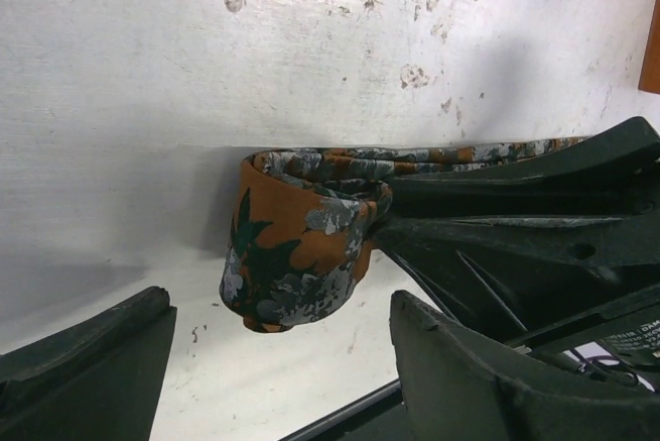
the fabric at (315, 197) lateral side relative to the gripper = Right.
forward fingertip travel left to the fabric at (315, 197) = 2 cm.
